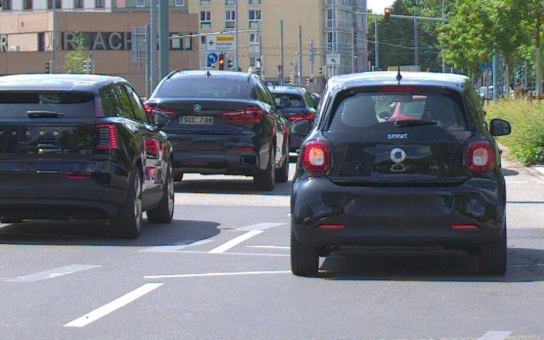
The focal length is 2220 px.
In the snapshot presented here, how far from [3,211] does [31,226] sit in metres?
0.29

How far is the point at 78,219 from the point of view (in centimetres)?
2012

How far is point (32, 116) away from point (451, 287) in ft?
17.9

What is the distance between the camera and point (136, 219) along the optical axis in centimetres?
2010

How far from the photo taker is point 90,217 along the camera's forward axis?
2007cm

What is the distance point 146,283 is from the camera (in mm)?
16162

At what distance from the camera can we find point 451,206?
15766 mm

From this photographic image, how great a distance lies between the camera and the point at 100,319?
44.8 feet

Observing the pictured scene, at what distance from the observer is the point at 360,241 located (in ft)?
53.0

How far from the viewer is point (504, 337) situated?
12.8 m

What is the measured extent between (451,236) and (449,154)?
0.59m

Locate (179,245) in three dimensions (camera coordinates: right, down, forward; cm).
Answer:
(-81, 65, 1959)

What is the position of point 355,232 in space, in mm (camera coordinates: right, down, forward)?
(601, 454, 16067)

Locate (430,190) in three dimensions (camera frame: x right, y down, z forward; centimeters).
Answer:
(114, 14, 1593)

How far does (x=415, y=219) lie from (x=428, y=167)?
388 mm

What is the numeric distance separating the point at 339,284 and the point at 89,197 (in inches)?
168

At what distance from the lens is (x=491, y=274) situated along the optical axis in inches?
661

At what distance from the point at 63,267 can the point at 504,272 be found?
346 centimetres
